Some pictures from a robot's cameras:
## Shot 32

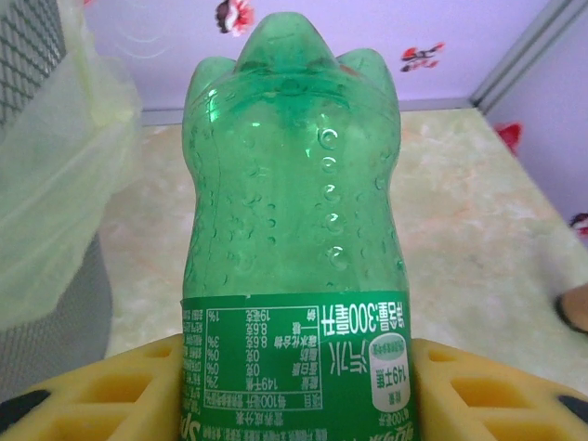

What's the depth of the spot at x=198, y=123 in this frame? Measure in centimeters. 8.8 cm.
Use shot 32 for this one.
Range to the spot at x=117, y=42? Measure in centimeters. 32.2 cm.
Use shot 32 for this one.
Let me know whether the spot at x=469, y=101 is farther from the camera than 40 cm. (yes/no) Yes.
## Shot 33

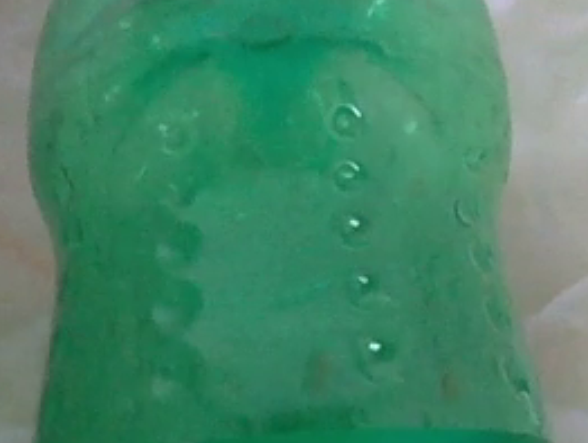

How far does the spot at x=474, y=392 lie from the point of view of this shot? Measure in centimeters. 8.5 cm.
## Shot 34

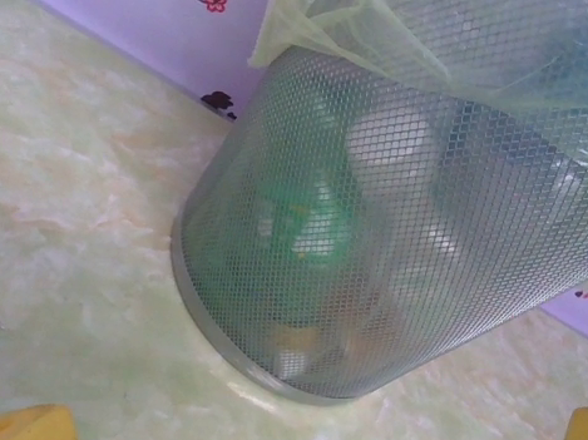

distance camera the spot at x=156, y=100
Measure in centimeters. 45.4 cm.
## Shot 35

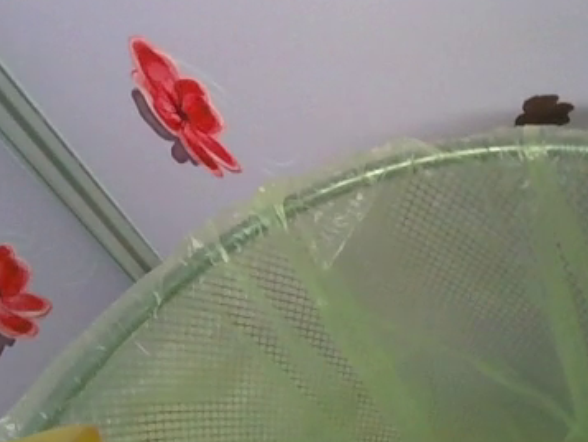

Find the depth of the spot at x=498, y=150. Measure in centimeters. 20.9 cm.
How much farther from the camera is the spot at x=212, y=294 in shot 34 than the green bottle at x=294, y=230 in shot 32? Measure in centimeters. 25.2 cm.
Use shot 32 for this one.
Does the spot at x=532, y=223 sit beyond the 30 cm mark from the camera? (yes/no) Yes.
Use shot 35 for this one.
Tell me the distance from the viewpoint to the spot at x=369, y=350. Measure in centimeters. 27.0 cm.
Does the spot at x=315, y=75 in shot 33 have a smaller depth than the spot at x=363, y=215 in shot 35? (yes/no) Yes.
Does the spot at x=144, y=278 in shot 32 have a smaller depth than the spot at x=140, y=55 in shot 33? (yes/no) No.
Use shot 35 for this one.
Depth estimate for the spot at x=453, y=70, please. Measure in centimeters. 31.0 cm.
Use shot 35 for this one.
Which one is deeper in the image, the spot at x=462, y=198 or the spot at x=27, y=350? The spot at x=27, y=350.
